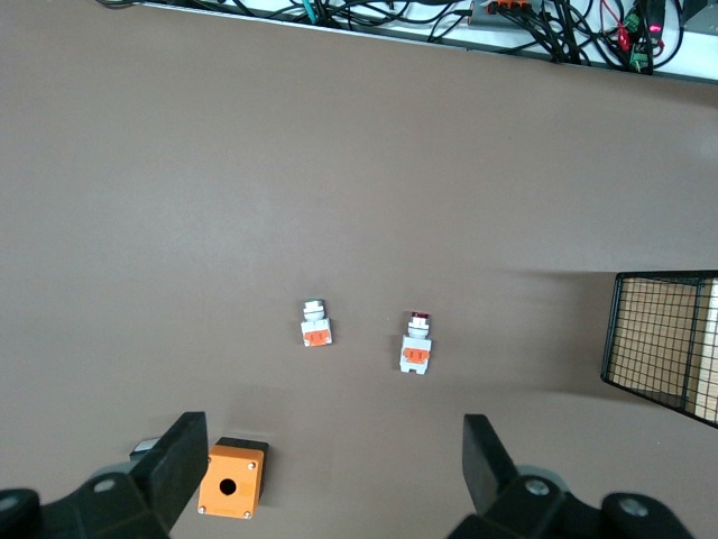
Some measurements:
[INFO] viewer distance to the spot at (576, 238): 617 mm
[INFO] lens-to-spot at (375, 364) distance: 618 mm
[INFO] measured depth of the spot at (618, 120): 617 mm
[INFO] measured depth of the spot at (580, 44): 622 mm
[INFO] the spot at (625, 472) z-depth: 616 mm
